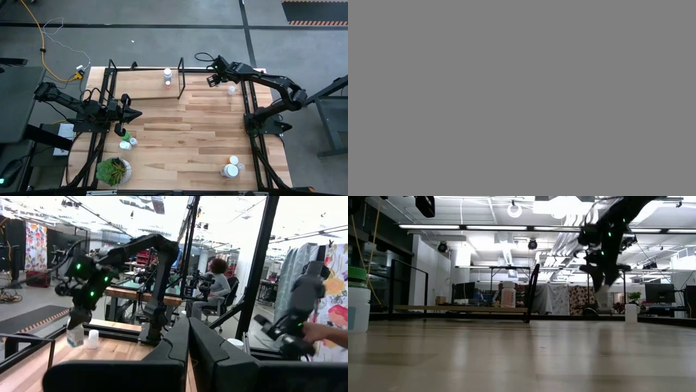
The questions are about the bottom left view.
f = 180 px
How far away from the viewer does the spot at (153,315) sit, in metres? 0.708 metres
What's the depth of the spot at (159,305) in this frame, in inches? 27.7 inches
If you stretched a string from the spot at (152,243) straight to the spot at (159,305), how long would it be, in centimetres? 24.2 centimetres
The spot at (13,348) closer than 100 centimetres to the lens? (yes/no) Yes
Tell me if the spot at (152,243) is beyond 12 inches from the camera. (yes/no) Yes
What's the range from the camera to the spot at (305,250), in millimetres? 2607 millimetres
